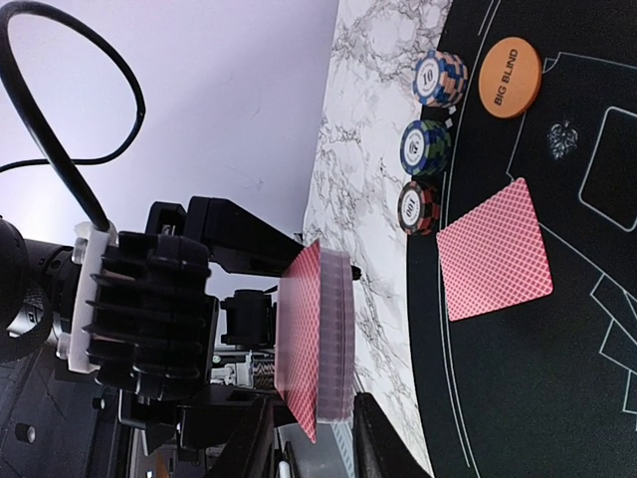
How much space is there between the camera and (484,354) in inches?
7.03

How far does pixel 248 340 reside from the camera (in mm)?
454

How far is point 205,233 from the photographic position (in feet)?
0.463

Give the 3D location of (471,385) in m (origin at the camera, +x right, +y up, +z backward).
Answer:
(0.101, -0.093, -0.185)

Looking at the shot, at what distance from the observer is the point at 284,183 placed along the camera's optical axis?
0.652 m

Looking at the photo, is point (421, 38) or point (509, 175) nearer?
point (509, 175)

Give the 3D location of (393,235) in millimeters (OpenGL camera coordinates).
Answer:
(75, 1, -303)

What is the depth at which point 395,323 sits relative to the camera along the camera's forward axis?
0.293m

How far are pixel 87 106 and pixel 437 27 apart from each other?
576mm

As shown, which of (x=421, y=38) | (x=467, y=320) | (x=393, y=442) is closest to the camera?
(x=393, y=442)

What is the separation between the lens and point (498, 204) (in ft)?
0.575

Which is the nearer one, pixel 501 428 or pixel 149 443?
pixel 501 428

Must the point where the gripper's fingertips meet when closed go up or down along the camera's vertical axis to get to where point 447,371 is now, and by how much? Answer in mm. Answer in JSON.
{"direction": "down", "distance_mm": 41}

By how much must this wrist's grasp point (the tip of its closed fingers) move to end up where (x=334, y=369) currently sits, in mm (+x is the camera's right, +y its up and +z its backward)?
(7, 8, -14)

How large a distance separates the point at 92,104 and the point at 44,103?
0.351 feet

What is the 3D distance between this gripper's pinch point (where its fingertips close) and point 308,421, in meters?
0.017

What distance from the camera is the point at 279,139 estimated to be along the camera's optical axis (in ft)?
1.985

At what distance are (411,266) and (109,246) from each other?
0.768 ft

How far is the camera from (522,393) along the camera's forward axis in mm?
145

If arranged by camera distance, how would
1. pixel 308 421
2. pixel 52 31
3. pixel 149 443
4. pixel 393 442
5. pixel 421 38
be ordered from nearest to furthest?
pixel 393 442, pixel 308 421, pixel 421 38, pixel 52 31, pixel 149 443

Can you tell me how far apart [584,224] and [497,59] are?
0.109m

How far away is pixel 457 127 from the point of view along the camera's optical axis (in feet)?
0.692

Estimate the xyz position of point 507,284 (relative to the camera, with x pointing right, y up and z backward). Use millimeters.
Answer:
(108, -26, -166)

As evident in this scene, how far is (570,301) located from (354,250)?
27.8cm

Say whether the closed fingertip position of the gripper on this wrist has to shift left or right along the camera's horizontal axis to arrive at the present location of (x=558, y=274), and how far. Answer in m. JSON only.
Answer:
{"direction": "right", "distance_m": 0.117}

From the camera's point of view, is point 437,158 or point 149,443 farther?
point 149,443

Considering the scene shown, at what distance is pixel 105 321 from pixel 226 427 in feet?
0.283
